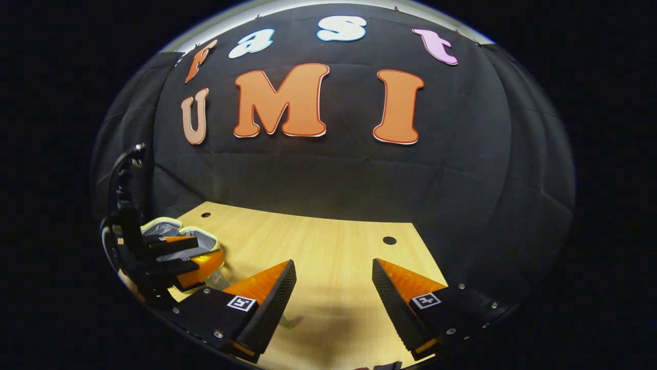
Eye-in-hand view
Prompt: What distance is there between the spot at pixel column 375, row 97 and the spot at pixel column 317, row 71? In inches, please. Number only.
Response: 8.6

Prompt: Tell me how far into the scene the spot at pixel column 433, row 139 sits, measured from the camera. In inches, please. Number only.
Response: 18.9

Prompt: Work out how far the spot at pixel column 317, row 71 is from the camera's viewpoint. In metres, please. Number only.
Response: 0.406

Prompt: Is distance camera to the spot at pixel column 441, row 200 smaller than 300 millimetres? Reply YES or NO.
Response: NO

